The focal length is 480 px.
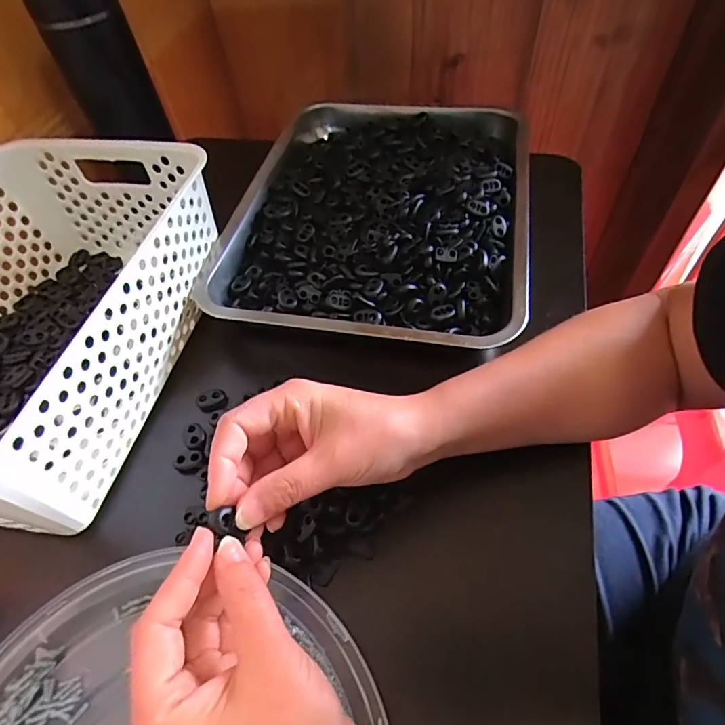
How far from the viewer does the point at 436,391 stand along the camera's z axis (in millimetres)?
286

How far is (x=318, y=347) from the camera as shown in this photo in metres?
0.423

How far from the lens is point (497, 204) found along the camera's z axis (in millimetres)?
457

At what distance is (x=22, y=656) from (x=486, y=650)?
0.466 metres

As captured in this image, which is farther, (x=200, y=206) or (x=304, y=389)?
(x=200, y=206)

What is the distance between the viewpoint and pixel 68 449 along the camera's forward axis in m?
0.287

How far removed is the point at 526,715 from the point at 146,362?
0.533 meters

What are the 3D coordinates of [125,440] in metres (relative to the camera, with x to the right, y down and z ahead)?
(-0.171, 0.056, 0.344)

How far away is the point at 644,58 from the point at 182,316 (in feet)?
2.969

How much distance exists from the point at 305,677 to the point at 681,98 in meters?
1.104

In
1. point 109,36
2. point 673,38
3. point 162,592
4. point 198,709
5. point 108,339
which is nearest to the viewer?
point 198,709

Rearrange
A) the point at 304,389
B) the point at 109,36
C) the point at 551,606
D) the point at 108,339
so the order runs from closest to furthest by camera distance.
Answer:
the point at 304,389 → the point at 108,339 → the point at 109,36 → the point at 551,606

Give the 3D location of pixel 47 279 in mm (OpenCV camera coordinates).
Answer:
(-324, -85, 489)

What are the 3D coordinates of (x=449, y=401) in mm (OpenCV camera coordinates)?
(51, 23, 277)

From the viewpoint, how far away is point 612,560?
396 millimetres

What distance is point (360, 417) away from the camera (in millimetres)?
254

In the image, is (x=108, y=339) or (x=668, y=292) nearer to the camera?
(x=108, y=339)

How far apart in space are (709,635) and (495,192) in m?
0.379

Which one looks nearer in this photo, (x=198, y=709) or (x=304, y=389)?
(x=198, y=709)

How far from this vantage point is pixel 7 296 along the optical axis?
0.459m

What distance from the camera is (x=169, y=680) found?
180 mm

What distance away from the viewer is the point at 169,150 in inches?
16.27

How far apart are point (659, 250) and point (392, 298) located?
0.709 meters
